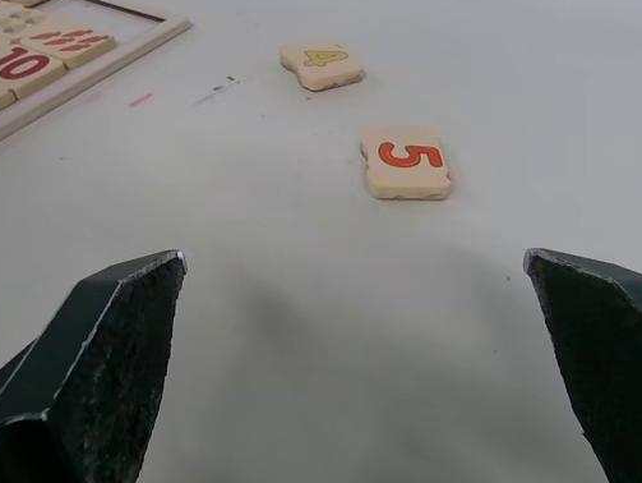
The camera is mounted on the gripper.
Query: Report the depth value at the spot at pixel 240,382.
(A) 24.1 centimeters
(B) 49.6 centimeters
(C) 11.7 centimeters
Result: C
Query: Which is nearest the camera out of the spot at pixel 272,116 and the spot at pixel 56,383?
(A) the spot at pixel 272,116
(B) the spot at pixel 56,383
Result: B
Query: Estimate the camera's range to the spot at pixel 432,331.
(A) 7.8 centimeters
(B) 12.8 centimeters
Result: B
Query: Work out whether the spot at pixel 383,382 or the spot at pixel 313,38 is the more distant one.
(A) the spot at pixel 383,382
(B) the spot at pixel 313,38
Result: B
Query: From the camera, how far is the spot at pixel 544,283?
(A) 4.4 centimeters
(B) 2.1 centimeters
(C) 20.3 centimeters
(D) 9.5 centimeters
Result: D
